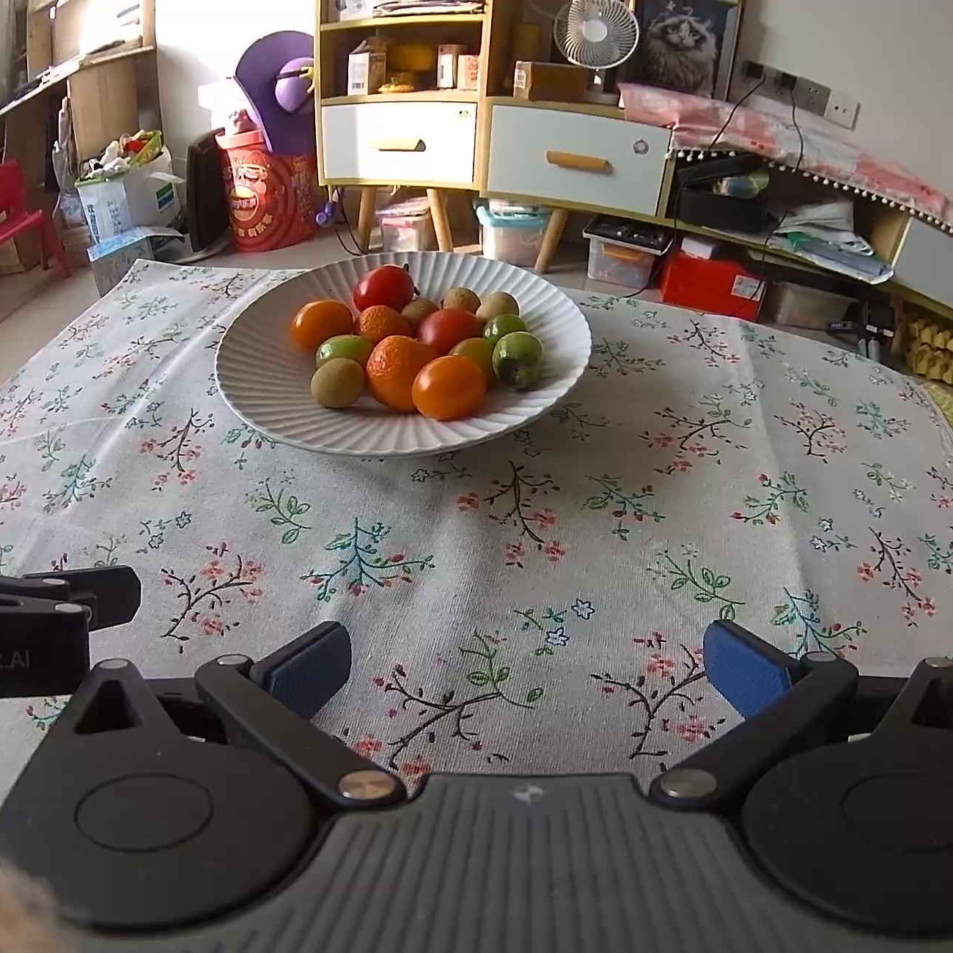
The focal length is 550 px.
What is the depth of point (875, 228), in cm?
92.0
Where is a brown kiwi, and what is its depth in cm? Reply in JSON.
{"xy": [336, 382], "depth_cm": 25.5}
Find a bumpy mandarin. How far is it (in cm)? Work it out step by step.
Pixel: (394, 369)
Edge pixels: (384, 404), (410, 337)
Apparent span = sqrt((410 - 384)**2 + (404 - 337)**2) = 72 px
Physical span ~ 3.6 cm
Distance = focal length * physical span / apparent span = 550 * 3.6 / 72 = 27.5 cm
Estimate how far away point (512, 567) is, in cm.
22.8
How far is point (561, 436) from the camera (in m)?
0.288
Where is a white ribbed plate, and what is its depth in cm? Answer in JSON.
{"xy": [266, 382], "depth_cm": 25.9}
